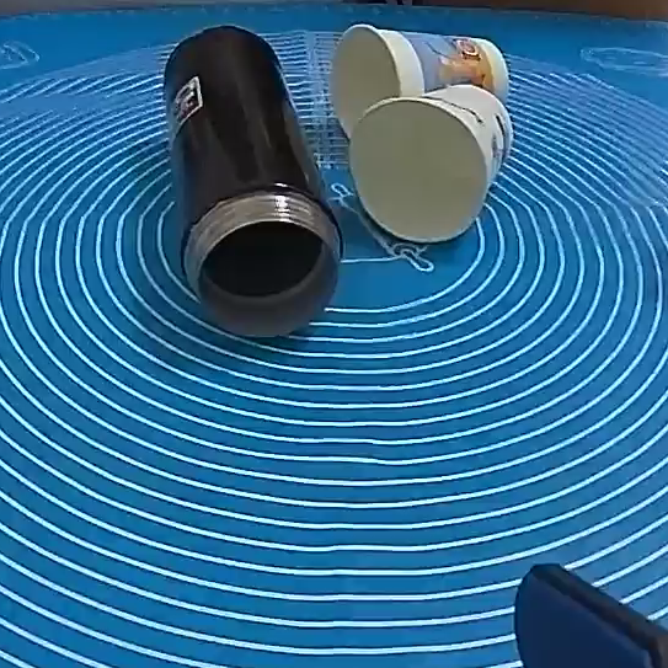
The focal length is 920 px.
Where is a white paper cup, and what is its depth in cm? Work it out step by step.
Pixel: (431, 155)
Opposite edges: (419, 95), (449, 238)
Apparent span = √((449 − 419)² + (238 − 95)²) = 146 px
Real span ≈ 6.9 cm
Distance from the camera = focal length × real span ÷ apparent span = 920 × 6.9 ÷ 146 = 43.5 cm
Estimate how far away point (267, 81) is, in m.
0.442
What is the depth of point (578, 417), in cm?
33.7
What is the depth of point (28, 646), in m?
0.271
